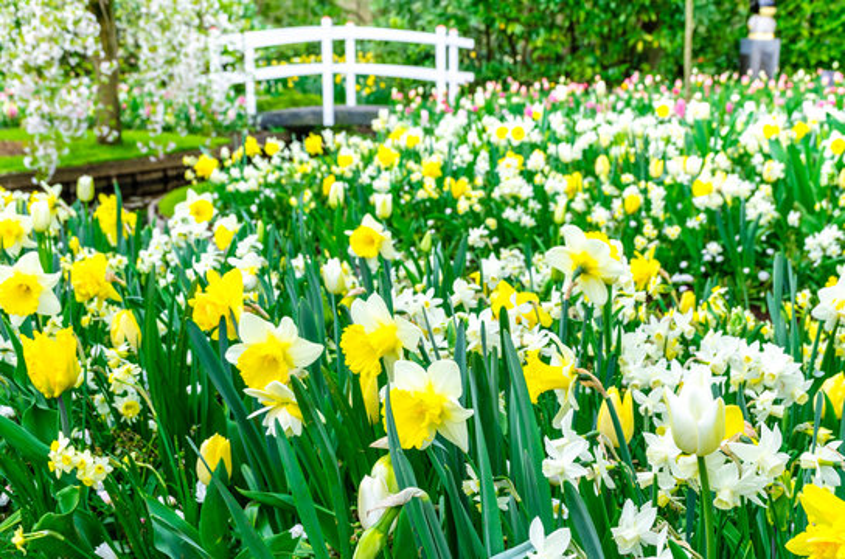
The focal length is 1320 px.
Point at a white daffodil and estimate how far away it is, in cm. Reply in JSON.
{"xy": [271, 351], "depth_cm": 125.9}
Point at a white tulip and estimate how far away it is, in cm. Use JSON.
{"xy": [696, 415], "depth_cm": 116.5}
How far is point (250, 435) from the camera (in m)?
1.323
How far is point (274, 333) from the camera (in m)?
1.262
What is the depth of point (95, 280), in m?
1.448
